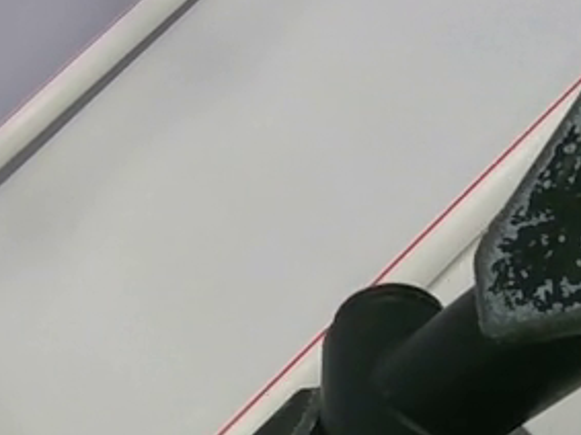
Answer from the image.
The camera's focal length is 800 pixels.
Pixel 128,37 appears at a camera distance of 699 mm.
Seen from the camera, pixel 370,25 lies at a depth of 583 mm.
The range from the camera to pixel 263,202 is 527 mm.
